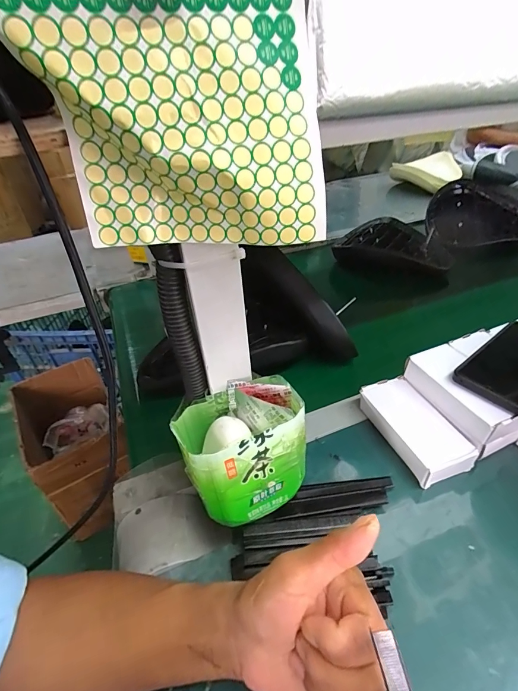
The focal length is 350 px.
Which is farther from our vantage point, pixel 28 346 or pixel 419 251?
pixel 28 346

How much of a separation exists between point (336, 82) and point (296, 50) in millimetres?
71

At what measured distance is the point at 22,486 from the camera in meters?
1.32

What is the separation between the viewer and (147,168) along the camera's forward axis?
7.71 inches

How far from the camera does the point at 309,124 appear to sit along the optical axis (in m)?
0.20

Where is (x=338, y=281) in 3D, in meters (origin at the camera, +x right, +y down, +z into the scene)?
(0.195, -0.157, 0.866)

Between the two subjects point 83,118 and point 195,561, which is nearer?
point 83,118

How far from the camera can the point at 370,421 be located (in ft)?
1.46

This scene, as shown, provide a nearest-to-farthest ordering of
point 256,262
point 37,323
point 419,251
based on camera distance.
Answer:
point 256,262, point 419,251, point 37,323

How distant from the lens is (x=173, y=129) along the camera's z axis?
7.15 inches

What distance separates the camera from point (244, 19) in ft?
0.58

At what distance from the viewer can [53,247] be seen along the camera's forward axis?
1061 mm

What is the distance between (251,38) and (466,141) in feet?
8.73

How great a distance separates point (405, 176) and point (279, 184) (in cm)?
150.3

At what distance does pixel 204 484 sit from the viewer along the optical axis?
0.919 feet

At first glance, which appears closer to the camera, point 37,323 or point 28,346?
point 28,346

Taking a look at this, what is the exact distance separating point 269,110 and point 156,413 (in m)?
0.77

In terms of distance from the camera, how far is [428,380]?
41.6 cm

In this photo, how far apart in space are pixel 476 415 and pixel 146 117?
1.273 ft

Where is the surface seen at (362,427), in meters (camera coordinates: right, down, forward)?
(0.129, 0.103, 0.439)

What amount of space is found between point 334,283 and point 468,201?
0.41 m

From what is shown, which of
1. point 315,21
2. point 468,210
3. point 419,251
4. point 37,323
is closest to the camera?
point 315,21

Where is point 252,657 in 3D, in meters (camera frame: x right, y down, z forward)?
(-0.004, 0.180, 0.203)
